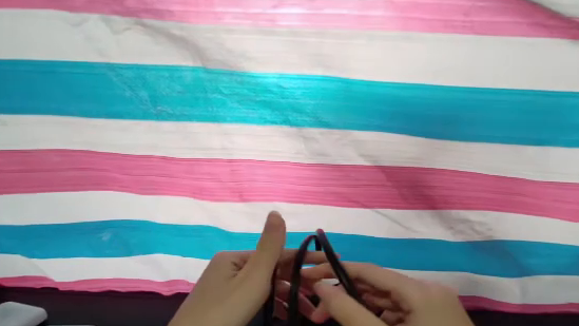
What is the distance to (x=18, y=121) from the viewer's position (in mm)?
477

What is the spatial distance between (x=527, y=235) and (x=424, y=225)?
164mm

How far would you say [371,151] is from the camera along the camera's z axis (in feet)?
1.419

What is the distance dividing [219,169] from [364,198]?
20.4 cm

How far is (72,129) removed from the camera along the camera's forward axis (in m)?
0.474

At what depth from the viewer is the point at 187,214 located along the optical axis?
1.663 feet

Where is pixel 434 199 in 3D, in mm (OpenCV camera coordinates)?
(198, 65, 434)

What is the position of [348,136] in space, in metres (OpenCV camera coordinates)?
(0.076, -0.044, 0.428)

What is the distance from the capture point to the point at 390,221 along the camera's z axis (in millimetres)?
455

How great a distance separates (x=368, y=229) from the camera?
0.462 meters

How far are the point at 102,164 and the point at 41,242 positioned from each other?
26.2 centimetres

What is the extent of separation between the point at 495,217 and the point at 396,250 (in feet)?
0.524

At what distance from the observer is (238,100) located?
0.426 meters

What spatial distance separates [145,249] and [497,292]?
59.0cm

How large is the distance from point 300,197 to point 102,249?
38.3 centimetres

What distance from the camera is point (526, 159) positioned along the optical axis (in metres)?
0.389

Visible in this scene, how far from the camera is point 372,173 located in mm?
426

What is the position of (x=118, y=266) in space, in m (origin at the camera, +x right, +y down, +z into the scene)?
(-0.300, 0.242, 0.597)
